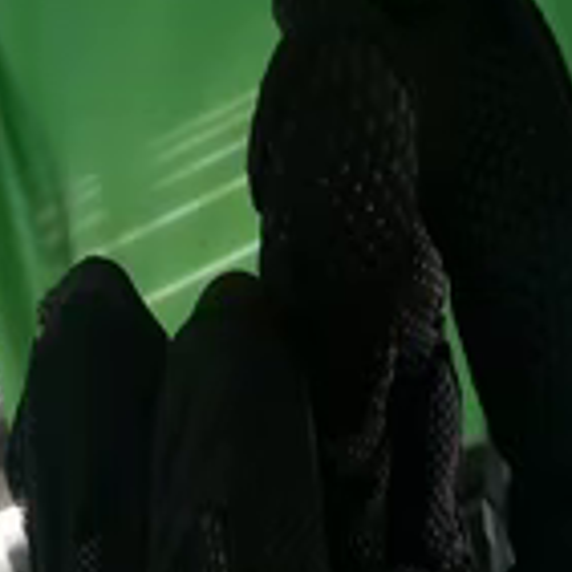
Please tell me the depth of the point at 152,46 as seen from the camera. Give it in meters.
Looks like 1.128 meters.
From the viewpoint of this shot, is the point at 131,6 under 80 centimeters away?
No
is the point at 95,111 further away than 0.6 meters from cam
Yes
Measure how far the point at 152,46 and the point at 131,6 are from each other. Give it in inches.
It comes to 2.7 inches.
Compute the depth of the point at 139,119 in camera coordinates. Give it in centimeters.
116.2 centimeters or so.
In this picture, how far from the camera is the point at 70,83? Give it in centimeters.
110.7 centimeters from the camera.
